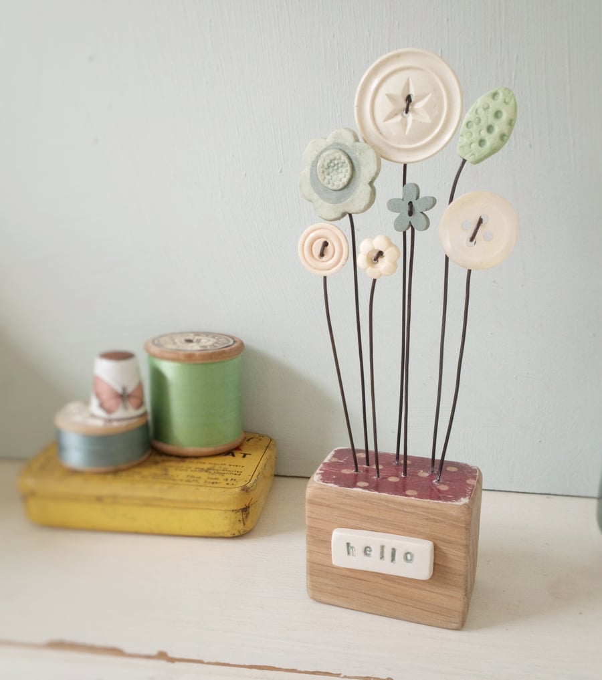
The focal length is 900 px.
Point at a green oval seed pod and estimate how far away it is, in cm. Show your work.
Location: (487, 125)
Edges: (467, 160), (510, 89)
Size in the image = √((510 − 467)² + (160 − 89)²) = 83 px
True size ≈ 2.5 cm
Depth = focal length × true size ÷ size in the image = 900 × 2.5 ÷ 83 = 27.1 cm
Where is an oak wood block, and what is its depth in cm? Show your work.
Location: (397, 518)
Edges: (306, 495), (475, 571)
Size in the image = √((475 − 306)² + (571 − 495)²) = 185 px
True size ≈ 6.0 cm
Depth = focal length × true size ÷ size in the image = 900 × 6.0 ÷ 185 = 29.2 cm
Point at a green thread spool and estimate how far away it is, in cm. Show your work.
Location: (195, 393)
Edges: (192, 331), (198, 454)
Size in the image = √((198 − 192)² + (454 − 331)²) = 123 px
True size ≈ 4.6 cm
Depth = focal length × true size ÷ size in the image = 900 × 4.6 ÷ 123 = 33.7 cm
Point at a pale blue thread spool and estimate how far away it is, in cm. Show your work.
Location: (99, 440)
Edges: (56, 434), (150, 447)
Size in the image = √((150 − 56)² + (447 − 434)²) = 95 px
True size ≈ 3.1 cm
Depth = focal length × true size ÷ size in the image = 900 × 3.1 ÷ 95 = 29.4 cm
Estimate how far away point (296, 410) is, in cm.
37.2
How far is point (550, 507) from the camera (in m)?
0.357
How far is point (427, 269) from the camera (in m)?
0.347
